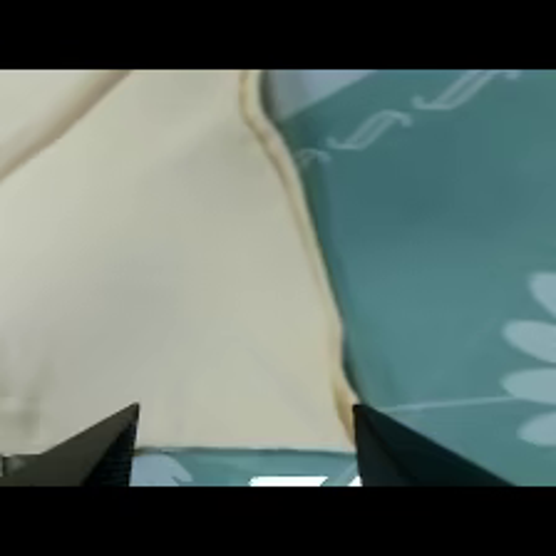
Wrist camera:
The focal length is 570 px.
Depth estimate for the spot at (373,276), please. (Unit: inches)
I'd estimate 9.3 in.
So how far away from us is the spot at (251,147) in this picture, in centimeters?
Looks like 25.0 cm.
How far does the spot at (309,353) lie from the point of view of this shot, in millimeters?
274 mm from the camera.
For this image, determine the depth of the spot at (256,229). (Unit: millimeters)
265 mm, roughly.
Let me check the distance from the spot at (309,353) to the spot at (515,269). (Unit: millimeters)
Straight line: 103 mm.
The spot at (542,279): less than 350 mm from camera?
Yes
